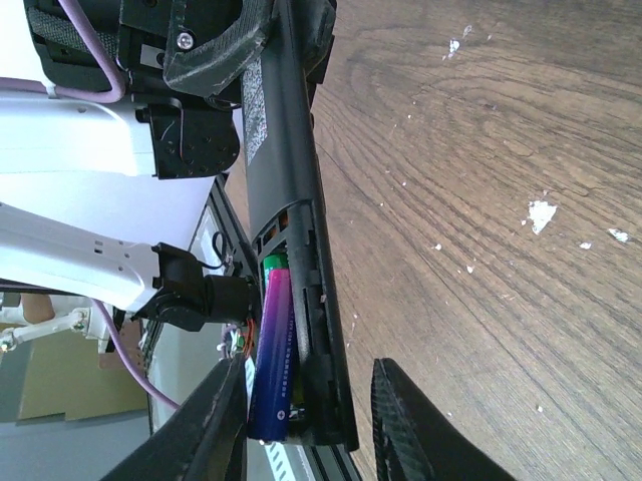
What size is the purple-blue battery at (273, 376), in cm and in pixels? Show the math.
True size: about 4.4 cm
Edge pixels: (265, 441), (287, 268)
Size in the image = sqrt((287 - 265)^2 + (441 - 268)^2) = 174 px
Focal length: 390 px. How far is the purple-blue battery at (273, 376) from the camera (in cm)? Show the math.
Distance = focal length * true size / size in the image = 390 * 4.4 / 174 = 9.9 cm
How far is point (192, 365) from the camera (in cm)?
71.0
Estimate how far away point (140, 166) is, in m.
0.29
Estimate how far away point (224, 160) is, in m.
0.31
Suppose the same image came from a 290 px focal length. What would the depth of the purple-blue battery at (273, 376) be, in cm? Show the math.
Distance = focal length * true size / size in the image = 290 * 4.4 / 174 = 7.3 cm
